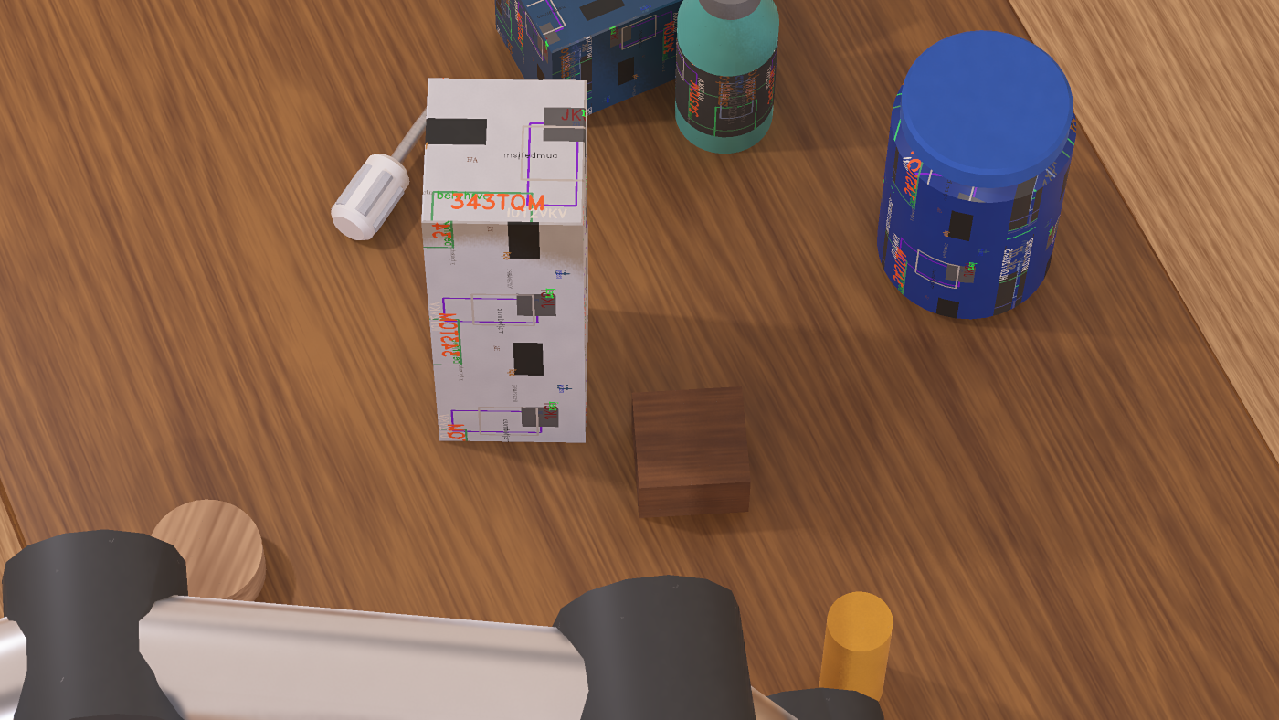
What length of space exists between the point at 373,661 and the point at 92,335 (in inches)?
18.82

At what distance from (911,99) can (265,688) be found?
0.49m

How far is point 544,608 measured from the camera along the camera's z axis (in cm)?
173.5

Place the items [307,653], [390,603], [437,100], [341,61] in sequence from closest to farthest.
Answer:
[307,653]
[437,100]
[390,603]
[341,61]

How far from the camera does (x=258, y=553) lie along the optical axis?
67.83 inches

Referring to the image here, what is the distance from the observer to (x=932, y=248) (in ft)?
5.76

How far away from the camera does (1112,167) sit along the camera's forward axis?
2.88 meters

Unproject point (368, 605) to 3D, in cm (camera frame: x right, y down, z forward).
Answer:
(-12.3, 11.2, 173.5)

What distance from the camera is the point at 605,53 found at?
5.976 feet

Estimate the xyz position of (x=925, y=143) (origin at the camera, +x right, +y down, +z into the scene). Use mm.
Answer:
(128, -96, 1701)

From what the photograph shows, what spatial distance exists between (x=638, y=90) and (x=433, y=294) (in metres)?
0.25

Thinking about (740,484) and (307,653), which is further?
(740,484)

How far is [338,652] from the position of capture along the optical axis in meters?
1.37

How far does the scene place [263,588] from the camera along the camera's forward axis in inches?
68.44

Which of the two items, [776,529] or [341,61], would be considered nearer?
[776,529]

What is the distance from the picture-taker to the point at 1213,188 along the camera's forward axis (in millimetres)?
2870

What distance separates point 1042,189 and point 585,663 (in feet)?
1.48

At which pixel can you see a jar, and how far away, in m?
(976,174), 1.695 m
